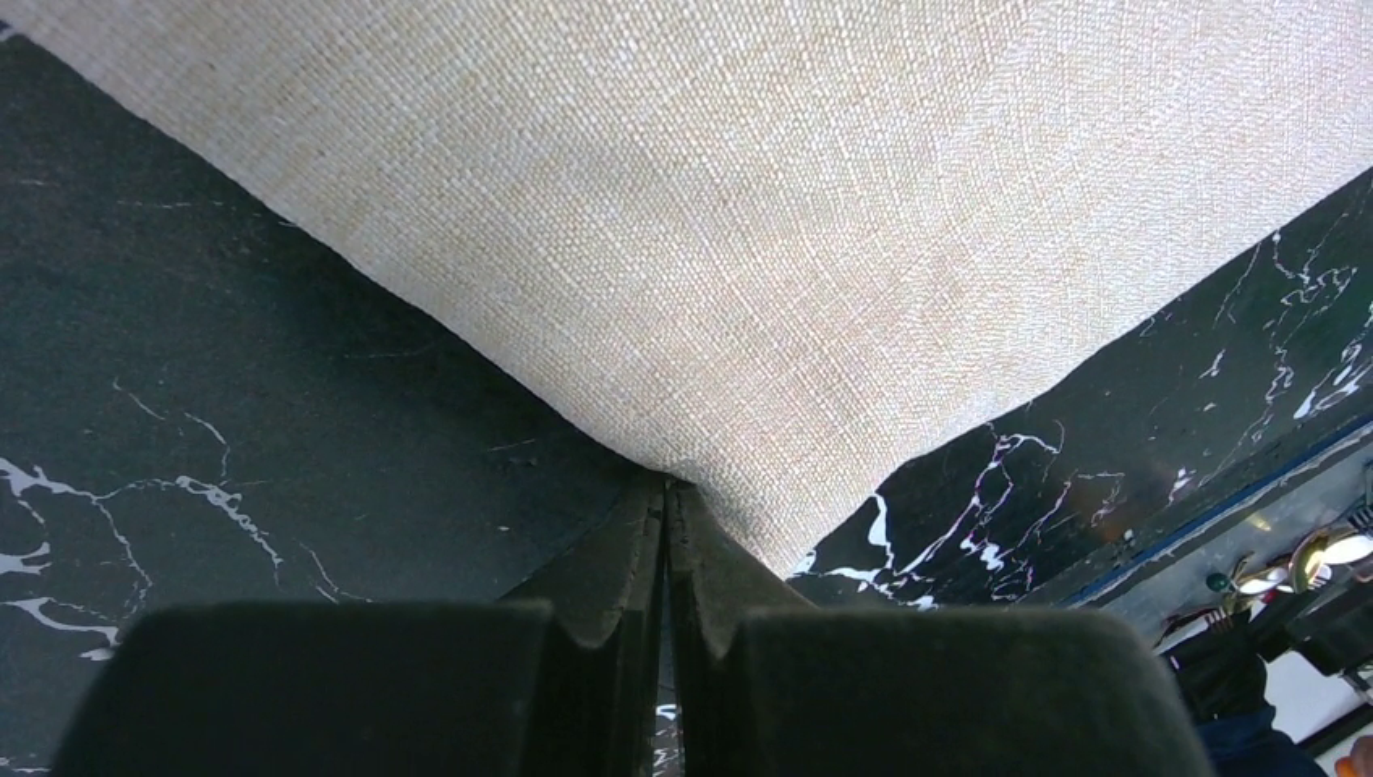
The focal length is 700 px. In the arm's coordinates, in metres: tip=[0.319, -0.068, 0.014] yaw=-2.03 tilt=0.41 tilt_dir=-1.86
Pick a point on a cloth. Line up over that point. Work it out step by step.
Cloth: pixel (789, 222)
Where the gripper would land: (661, 475)
Error right in the picture ~ 0.022 m
Error up in the picture ~ 0.059 m
Picture right, in the arm's axes = (cos(yaw), sin(yaw)) = (cos(-2.03), sin(-2.03)) = (-0.443, -0.896)
Picture up, in the arm's axes = (-sin(yaw), cos(yaw)) = (0.896, -0.443)
Move = error right * picture right + error up * picture up = 0.022 * (-0.443, -0.896) + 0.059 * (0.896, -0.443) = (0.043, -0.046) m
Goal = tip + move = (0.319, -0.068) + (0.043, -0.046) = (0.362, -0.114) m
Length of the move = sqrt(0.043**2 + (-0.046)**2) = 0.063 m
Lined up before moving (within 0.02 m)? 0.063 >= 0.02, so no
